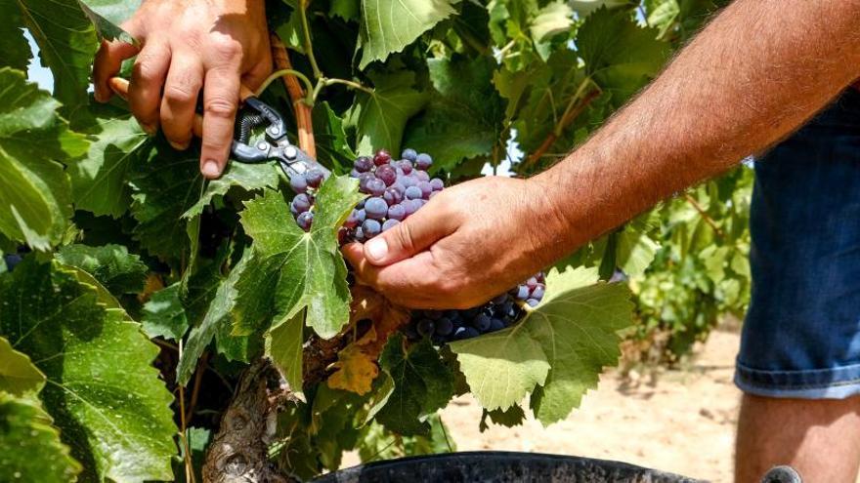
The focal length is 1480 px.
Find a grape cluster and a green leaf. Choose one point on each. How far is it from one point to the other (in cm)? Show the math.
Grape cluster: pixel (477, 315), depth ≈ 98.8 cm
Green leaf: pixel (296, 261), depth ≈ 91.1 cm
Offset across the image ≈ 11.9 cm
Depth offset = 98.8 − 91.1 = 7.7 cm
Distance = √(offset across the image² + depth offset²) = √(11.9² + 7.7²) = 14.2 cm
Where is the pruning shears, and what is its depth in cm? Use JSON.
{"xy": [243, 134], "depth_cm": 99.0}
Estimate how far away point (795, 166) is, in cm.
121.9
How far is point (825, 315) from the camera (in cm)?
120.8
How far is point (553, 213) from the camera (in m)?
0.930
